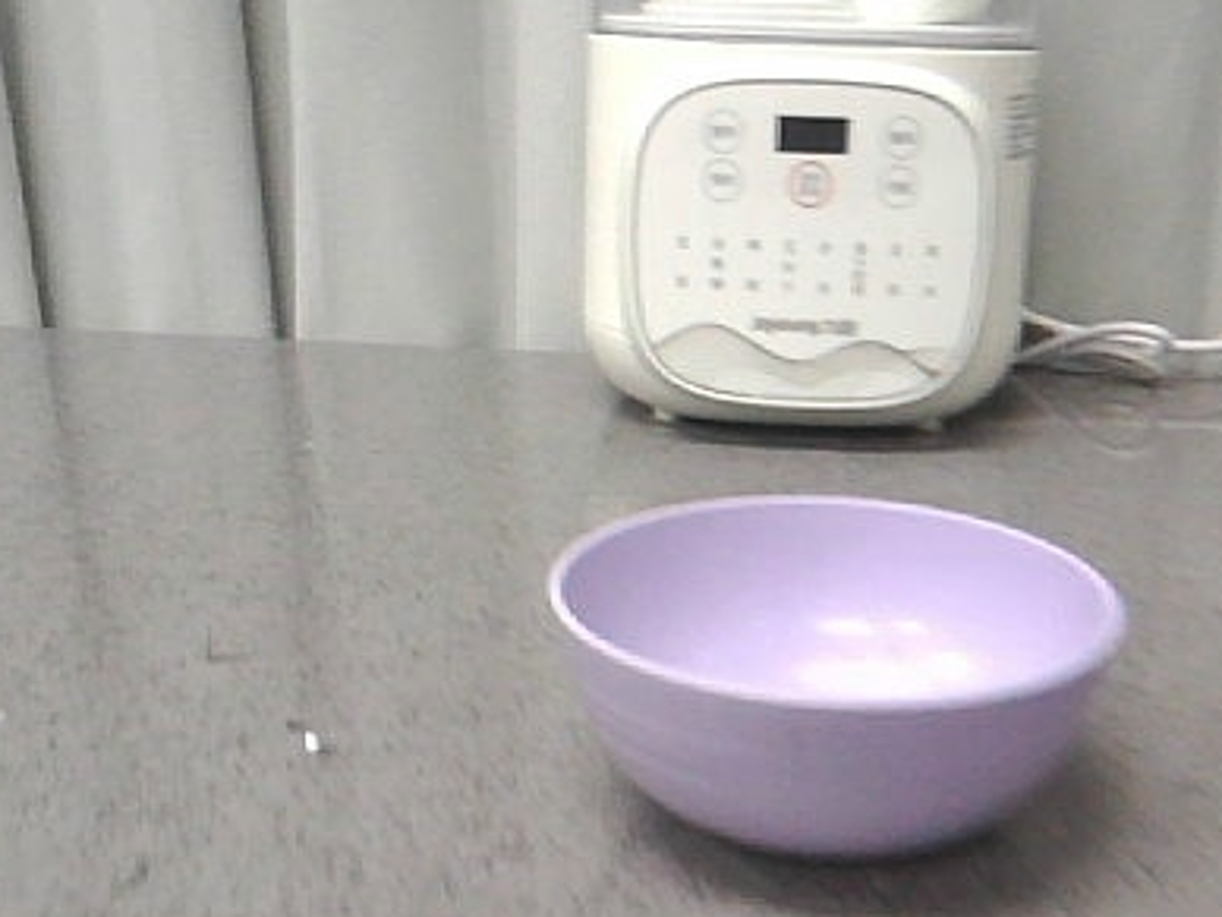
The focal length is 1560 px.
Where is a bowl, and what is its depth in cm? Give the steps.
Location: (823, 738)
Edges: (574, 675), (1100, 675)
Size in the image = 1100 − 574 = 526 px
Real size ≈ 11.5 cm
Distance from the camera = focal length × real size ÷ size in the image = 1560 × 11.5 ÷ 526 = 34.1 cm
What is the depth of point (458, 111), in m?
0.83
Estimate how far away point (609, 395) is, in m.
0.77
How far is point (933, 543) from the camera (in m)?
0.42
